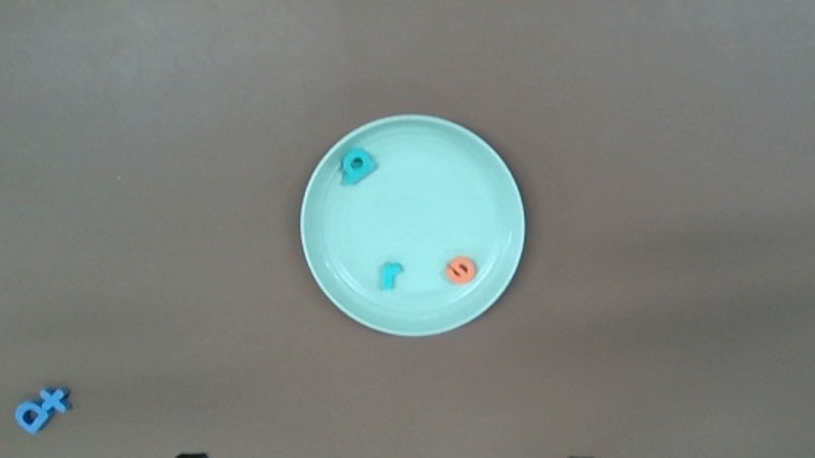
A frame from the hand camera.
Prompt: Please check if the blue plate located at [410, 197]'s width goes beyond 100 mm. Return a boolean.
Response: True

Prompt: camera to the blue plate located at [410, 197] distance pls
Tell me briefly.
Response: 552 mm.

